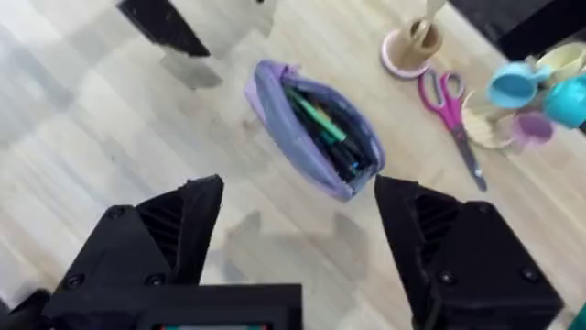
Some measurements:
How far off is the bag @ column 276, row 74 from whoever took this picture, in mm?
Somewhere near 404 millimeters.
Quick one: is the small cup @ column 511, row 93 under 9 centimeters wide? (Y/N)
Y
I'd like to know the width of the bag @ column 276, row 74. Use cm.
Probably around 10.4 centimeters.
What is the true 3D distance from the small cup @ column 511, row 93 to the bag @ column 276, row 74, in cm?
The distance is about 32.1 centimeters.
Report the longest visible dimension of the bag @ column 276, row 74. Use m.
0.206 meters end to end.
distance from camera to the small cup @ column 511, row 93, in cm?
45.5 centimeters or so.
